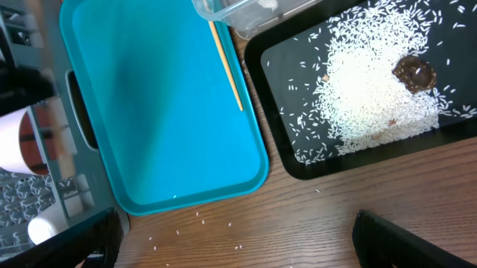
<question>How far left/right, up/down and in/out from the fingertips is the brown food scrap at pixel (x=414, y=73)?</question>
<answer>The three-part move needed to put the fingertips on the brown food scrap at pixel (x=414, y=73) is 7.5 inches to the right, 0.9 inches up and 7.4 inches forward.</answer>
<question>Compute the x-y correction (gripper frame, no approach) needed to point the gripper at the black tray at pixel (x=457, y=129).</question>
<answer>Aligning the claw with the black tray at pixel (x=457, y=129) in the end effector's frame takes 9.3 inches to the right and 1.3 inches down.</answer>
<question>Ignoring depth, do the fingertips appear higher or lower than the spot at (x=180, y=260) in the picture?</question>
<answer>The fingertips are higher in the picture.</answer>
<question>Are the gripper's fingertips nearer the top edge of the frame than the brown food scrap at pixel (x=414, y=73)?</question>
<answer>No.</answer>
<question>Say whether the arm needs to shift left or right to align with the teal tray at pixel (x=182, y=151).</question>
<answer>Relative to the end effector, the teal tray at pixel (x=182, y=151) falls on the left.</answer>
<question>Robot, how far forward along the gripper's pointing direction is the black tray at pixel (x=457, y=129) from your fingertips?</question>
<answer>Ignoring sideways offset, the black tray at pixel (x=457, y=129) is ahead of the fingertips along the gripper's axis by 6.5 inches.</answer>
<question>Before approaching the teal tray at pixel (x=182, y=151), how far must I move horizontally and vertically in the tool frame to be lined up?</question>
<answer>In the tool frame, pointing the fingers straight at the teal tray at pixel (x=182, y=151) calls for a shift of 3.5 inches to the left and 4.7 inches down.</answer>
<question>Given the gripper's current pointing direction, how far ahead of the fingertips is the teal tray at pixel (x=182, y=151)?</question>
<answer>Moving straight along its axis, the tool tip reaches the level of the teal tray at pixel (x=182, y=151) after 10.8 inches.</answer>
